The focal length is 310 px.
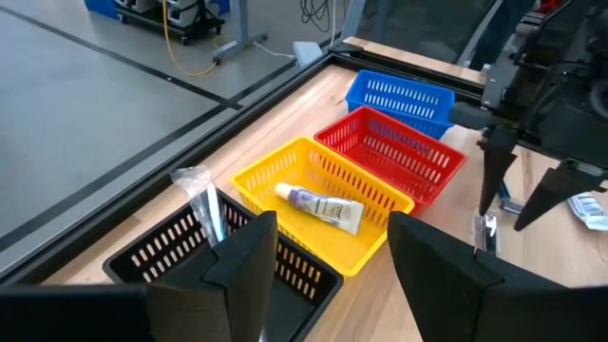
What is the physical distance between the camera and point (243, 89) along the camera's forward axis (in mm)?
2232

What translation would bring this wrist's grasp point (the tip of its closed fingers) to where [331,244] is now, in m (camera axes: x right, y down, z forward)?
(0.015, 0.055, 0.211)

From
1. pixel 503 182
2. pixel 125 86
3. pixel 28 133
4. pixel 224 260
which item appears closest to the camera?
pixel 224 260

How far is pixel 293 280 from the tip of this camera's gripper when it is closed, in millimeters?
181

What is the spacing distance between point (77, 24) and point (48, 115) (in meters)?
1.596

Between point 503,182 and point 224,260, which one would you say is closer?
point 224,260

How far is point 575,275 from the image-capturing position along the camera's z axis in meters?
0.319

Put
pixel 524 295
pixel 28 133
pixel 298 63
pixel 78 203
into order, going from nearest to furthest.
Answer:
pixel 524 295, pixel 298 63, pixel 78 203, pixel 28 133

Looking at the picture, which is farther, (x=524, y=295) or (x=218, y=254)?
(x=218, y=254)

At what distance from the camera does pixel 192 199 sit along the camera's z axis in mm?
276

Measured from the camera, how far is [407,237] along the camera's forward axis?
0.294 ft

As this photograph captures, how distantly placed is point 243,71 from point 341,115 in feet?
6.998

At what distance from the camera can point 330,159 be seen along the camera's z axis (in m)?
0.349

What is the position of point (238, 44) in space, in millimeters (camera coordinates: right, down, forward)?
(-603, -1154, 2732)

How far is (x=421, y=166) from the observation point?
0.402 m

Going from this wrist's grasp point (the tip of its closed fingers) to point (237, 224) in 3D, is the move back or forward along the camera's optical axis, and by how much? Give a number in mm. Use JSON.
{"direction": "forward", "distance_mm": 179}

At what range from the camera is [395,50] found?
71.0 centimetres

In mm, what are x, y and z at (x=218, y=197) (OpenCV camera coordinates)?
(-82, 22, 286)

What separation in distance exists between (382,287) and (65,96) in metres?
2.419

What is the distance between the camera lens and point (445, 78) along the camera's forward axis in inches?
23.80

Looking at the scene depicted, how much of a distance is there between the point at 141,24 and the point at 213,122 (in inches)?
74.38

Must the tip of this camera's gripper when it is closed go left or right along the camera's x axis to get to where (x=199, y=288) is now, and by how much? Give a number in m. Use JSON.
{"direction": "left", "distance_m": 0.031}

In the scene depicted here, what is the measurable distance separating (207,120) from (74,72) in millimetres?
1178

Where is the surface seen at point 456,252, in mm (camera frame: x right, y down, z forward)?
(35, 19, 72)

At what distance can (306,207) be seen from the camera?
33.5cm

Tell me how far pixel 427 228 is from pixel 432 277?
16mm

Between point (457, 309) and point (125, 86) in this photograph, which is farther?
point (125, 86)
